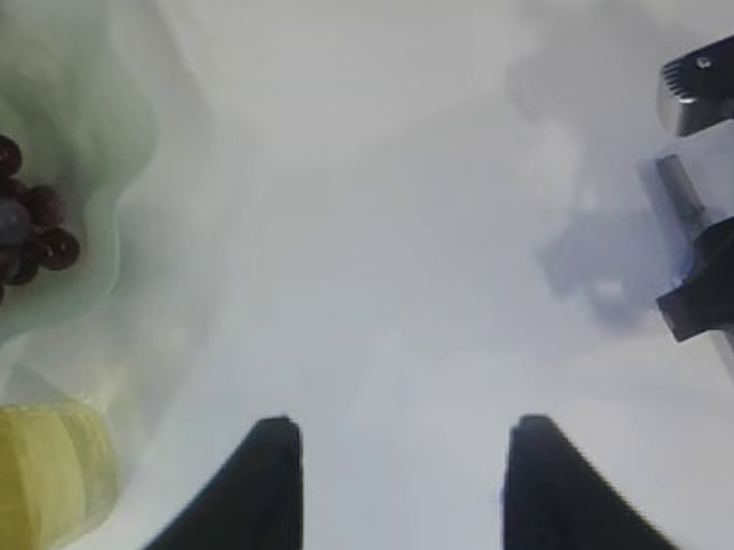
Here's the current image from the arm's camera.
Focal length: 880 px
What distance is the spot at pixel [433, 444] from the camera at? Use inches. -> 17.0
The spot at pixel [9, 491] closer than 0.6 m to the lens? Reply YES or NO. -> YES
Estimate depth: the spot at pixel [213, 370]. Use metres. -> 0.431
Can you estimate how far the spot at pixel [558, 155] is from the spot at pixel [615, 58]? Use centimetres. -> 6.3
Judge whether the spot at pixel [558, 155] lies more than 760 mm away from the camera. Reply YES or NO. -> NO
